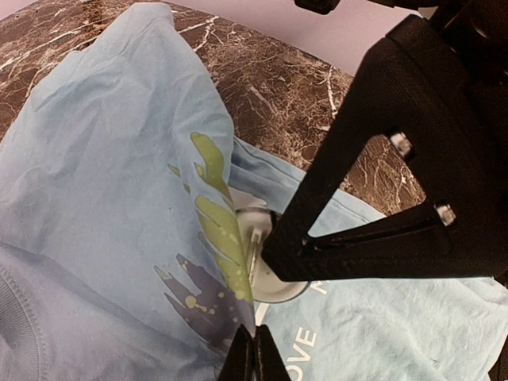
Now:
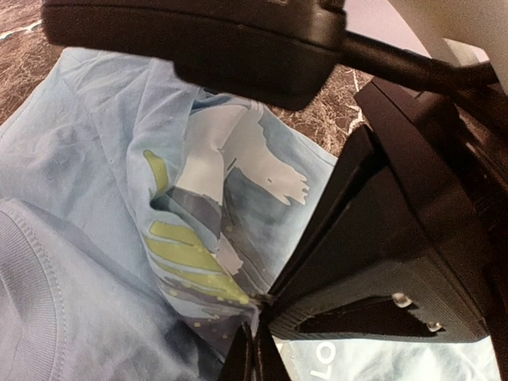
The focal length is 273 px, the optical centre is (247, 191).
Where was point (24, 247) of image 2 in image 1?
out of view
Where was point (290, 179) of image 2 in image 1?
hidden
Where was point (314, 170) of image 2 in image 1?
hidden
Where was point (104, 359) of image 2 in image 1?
out of view
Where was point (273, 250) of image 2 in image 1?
hidden
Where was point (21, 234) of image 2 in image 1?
out of view
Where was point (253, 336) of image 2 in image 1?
on the gripper
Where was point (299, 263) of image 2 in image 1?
on the gripper
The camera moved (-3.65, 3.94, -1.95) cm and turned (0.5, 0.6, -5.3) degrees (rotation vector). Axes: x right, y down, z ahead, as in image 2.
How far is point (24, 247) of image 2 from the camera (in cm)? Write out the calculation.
Match in image 1: out of view, so can't triangulate
Depth by eye ≈ 10.6 cm
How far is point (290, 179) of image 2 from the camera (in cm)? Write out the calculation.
Match in image 1: hidden, so can't triangulate
Depth by eye ≈ 17.7 cm
